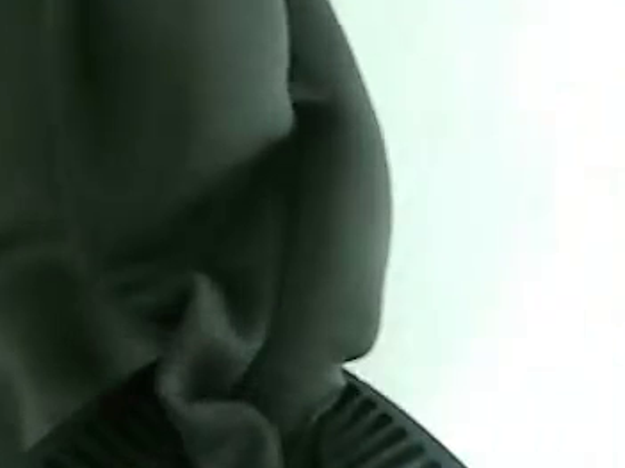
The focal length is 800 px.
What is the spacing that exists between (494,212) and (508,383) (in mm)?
43

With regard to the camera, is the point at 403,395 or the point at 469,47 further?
the point at 403,395

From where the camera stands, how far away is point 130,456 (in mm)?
103

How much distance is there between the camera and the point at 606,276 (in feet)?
0.57

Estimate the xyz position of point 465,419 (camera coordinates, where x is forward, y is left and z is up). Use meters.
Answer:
(0.187, -0.036, -0.043)

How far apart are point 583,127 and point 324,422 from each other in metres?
0.08

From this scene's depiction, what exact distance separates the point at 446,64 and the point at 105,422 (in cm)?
9.1

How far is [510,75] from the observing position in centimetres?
15.5

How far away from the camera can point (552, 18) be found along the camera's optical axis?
15.1cm

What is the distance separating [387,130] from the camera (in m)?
0.16

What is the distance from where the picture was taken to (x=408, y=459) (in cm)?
10.3

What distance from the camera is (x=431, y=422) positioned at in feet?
0.62

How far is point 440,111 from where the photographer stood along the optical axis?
0.16m

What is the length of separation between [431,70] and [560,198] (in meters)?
0.04

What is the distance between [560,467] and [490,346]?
0.04 meters

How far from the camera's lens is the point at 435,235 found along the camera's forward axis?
16.9 cm

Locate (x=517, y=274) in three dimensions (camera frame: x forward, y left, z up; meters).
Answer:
(0.173, -0.044, -0.009)

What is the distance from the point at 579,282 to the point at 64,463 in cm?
11.8

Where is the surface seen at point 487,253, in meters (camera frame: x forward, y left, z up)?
(0.171, -0.037, -0.004)
